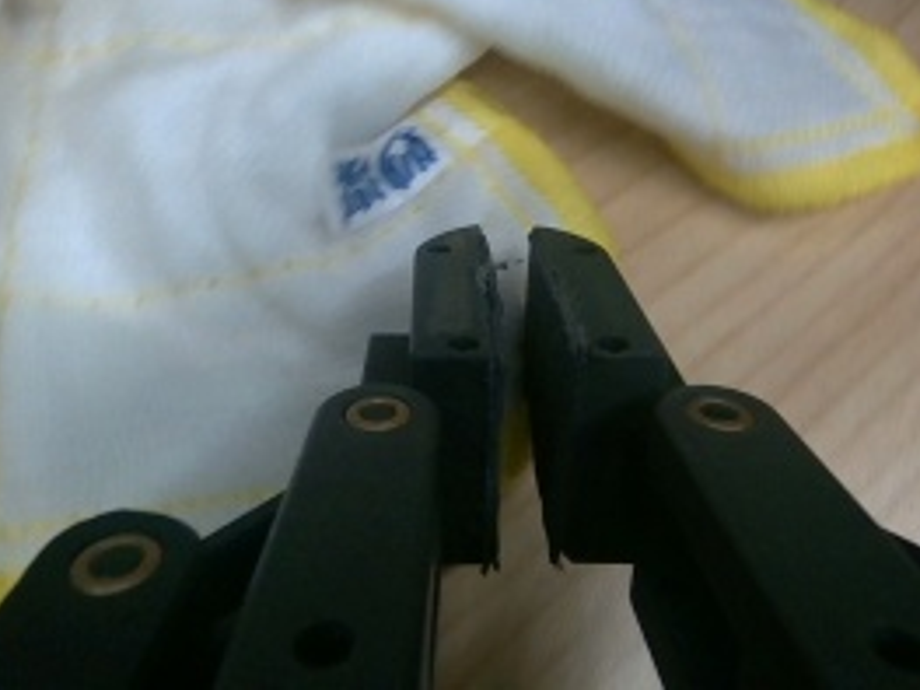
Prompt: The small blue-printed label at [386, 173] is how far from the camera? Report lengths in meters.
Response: 0.104 m.

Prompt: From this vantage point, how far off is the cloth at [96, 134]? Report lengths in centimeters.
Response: 10.7 cm.

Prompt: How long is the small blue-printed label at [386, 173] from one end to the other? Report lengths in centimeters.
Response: 1.6 cm.

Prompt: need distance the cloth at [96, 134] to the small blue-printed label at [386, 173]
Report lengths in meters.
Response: 0.042 m.

